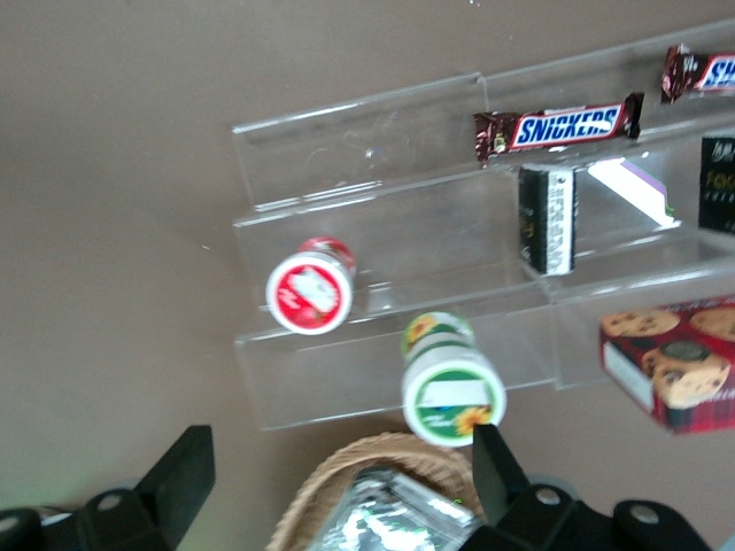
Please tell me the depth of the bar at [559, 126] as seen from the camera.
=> 14.8 inches
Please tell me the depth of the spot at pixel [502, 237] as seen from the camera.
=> 17.6 inches
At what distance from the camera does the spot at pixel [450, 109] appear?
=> 16.5 inches
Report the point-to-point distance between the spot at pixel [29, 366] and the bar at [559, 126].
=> 24.1 inches
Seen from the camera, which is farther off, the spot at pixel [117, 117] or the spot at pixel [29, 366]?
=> the spot at pixel [29, 366]
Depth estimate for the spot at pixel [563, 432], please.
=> 20.0 inches
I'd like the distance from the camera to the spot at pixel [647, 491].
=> 20.7 inches
